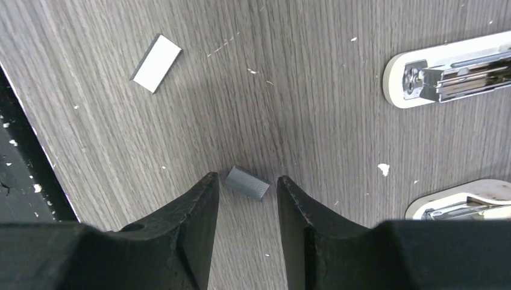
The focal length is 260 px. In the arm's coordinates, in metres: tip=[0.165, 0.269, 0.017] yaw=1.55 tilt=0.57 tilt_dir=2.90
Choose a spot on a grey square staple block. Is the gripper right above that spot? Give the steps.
Grey square staple block: at (241, 181)
Where the gripper would land: (246, 176)
Offset right in the picture ≈ -0.002 m
Offset up in the picture ≈ -0.003 m
Picture right, in the arm's axes = (cos(yaw), sin(yaw)) = (cos(1.55), sin(1.55)) = (0.021, 1.000)
Picture up, in the arm's axes = (-sin(yaw), cos(yaw)) = (-1.000, 0.021)
Move = offset right × picture right + offset up × picture up = -0.002 × (0.021, 1.000) + (-0.003) × (-1.000, 0.021) = (0.003, -0.002) m
New position = tip + move = (0.165, 0.269) + (0.003, -0.002) = (0.168, 0.267) m
Length of the move = √(0.003² + (-0.002)²) = 0.004 m
Lined up (within 0.02 m)? 0.004 < 0.02, so yes
